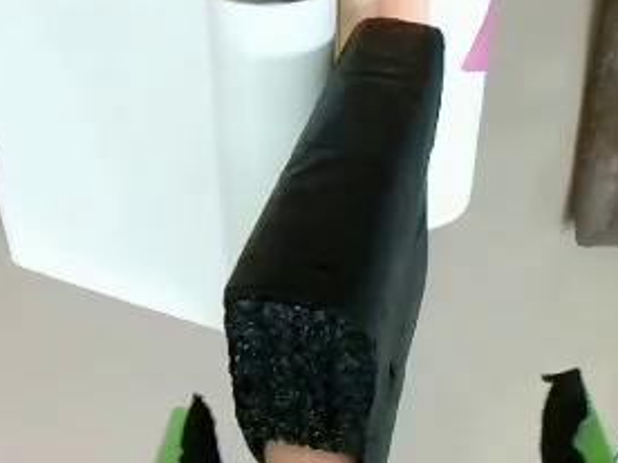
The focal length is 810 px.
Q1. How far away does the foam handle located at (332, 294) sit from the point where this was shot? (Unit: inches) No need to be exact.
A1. 4 inches

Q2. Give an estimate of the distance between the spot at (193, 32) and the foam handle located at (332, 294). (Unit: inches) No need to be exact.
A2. 4 inches

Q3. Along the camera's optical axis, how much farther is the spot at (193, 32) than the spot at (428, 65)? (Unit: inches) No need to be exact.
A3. 1 inch

